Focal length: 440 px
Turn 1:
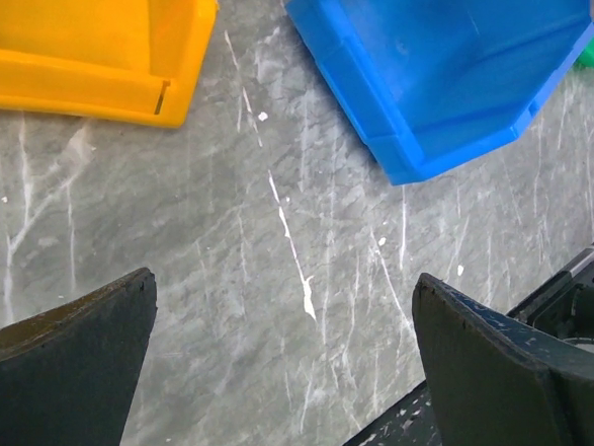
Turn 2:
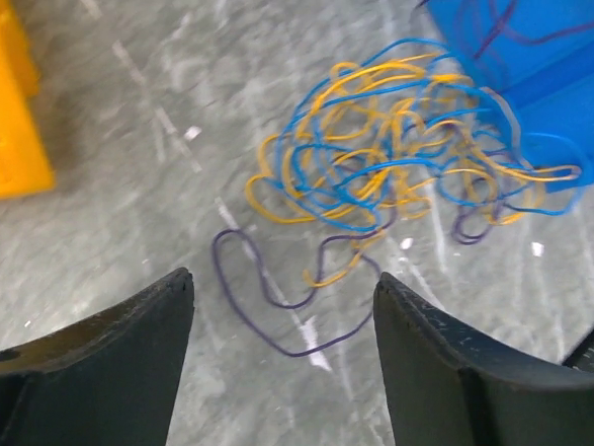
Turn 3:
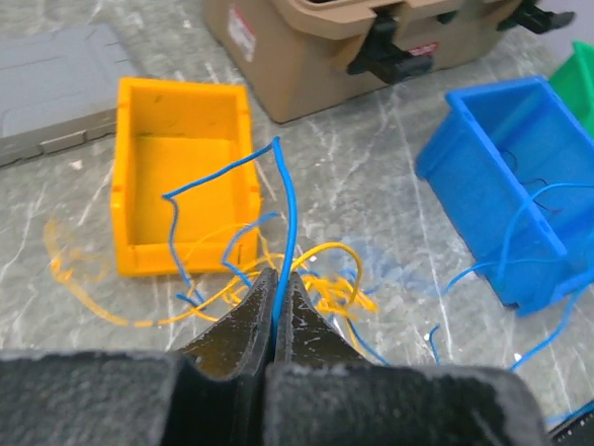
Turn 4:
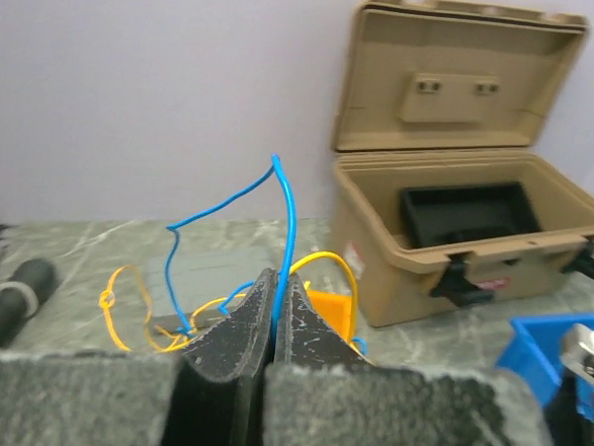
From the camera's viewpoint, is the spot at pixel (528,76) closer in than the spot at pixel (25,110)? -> no
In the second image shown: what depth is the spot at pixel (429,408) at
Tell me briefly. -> The camera is 0.087 m from the spot at pixel (429,408).
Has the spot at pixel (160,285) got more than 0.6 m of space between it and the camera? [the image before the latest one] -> no
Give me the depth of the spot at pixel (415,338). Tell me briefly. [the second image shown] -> The depth is 0.096 m.
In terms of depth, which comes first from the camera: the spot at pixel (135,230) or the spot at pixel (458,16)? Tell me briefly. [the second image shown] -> It looks like the spot at pixel (135,230) is nearer.
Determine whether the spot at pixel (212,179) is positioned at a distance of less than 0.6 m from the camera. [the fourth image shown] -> no
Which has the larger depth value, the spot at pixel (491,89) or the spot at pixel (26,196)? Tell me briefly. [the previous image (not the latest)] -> That would be the spot at pixel (491,89).
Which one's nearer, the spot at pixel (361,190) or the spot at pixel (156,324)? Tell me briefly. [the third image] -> The nearer one is the spot at pixel (156,324).
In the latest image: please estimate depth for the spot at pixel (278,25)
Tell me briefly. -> Depth: 0.638 m.
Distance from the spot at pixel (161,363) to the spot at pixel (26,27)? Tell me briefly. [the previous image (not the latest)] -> About 0.614 m.
